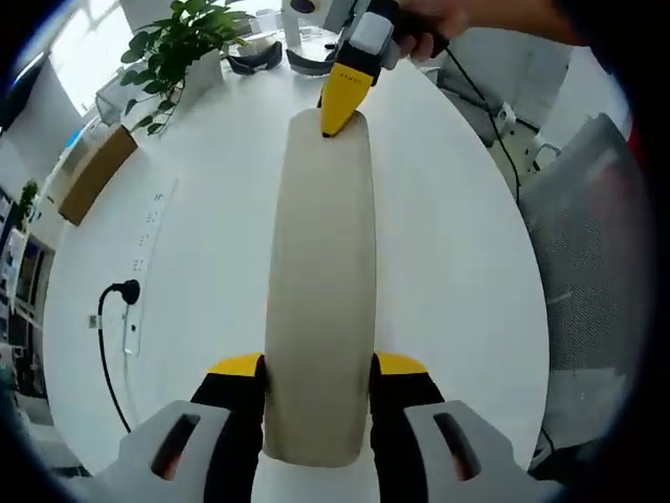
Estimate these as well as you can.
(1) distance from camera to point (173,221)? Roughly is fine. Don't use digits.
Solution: eleven inches
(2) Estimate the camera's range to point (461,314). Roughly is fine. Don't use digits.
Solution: eight inches
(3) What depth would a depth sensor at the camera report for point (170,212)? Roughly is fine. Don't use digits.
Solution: eleven inches
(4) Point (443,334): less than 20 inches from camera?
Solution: yes
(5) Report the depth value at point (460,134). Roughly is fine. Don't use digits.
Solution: thirteen inches
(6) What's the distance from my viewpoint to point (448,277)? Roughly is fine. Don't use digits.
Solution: nine inches
